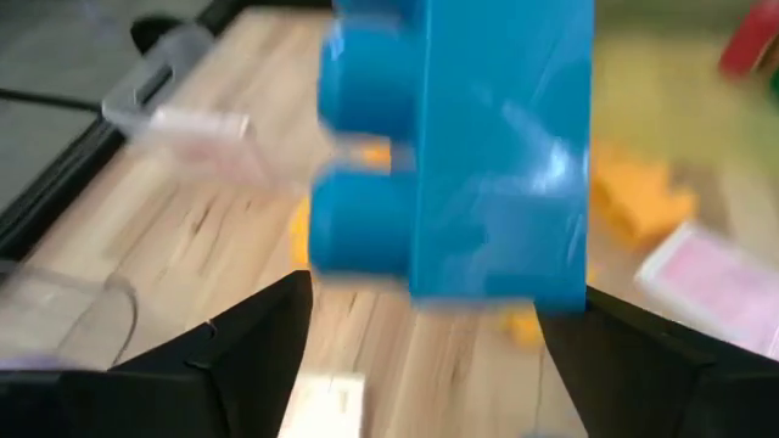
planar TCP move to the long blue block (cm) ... right 0.4, up 5.6
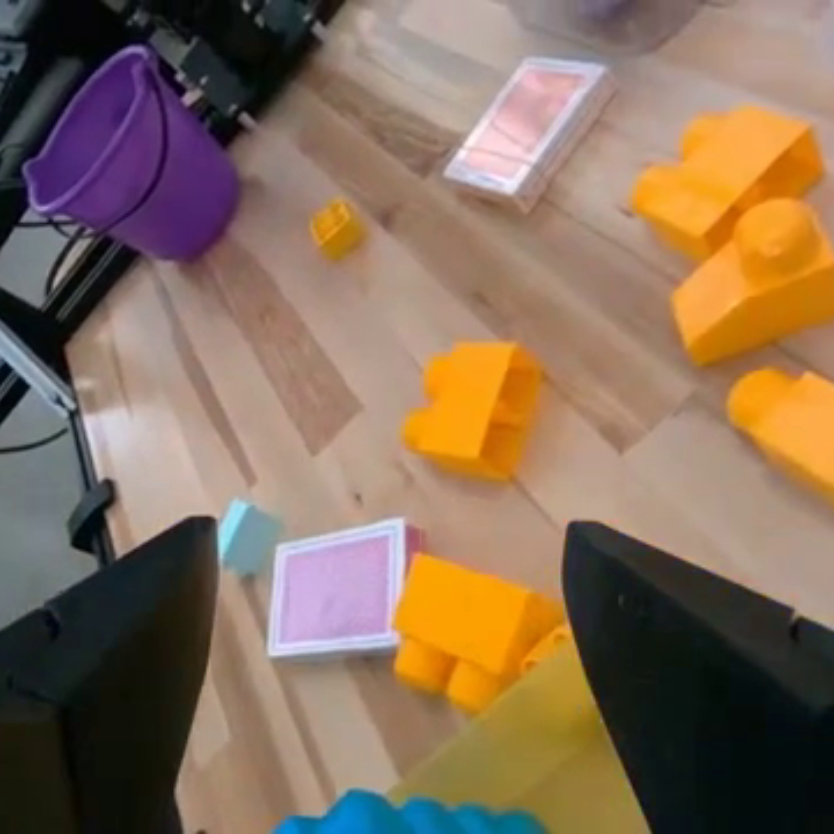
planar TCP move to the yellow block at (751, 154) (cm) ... right 17.8, up 4.9
